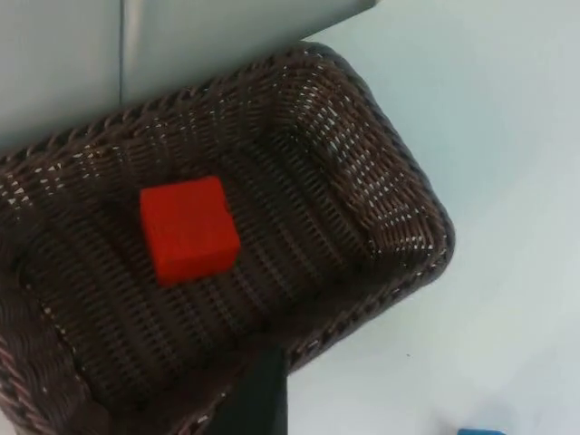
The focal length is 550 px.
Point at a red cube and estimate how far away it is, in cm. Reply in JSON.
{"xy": [188, 227], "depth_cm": 33.0}
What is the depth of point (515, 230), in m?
0.49
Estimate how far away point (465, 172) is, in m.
0.49
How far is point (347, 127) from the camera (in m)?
0.41
